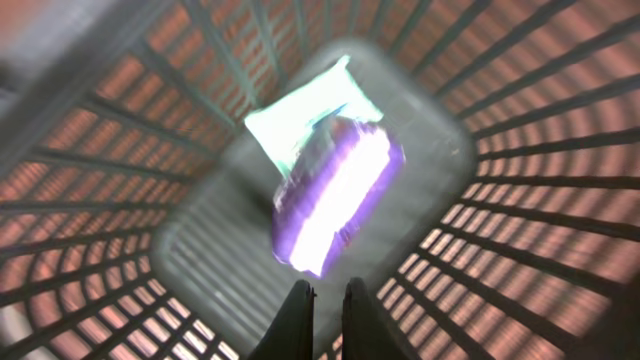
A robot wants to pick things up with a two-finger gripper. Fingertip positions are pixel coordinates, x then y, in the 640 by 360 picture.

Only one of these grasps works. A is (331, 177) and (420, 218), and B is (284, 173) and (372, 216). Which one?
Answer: B

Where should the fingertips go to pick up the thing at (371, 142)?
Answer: [[284, 175], [369, 219]]

